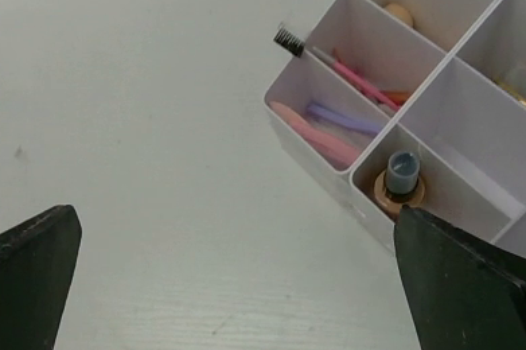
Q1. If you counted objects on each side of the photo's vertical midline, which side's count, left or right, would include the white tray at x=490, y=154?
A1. Right

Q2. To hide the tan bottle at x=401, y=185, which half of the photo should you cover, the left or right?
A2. Right

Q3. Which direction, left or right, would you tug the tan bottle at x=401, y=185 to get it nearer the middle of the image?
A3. Left

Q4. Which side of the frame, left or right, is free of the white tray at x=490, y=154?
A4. Left

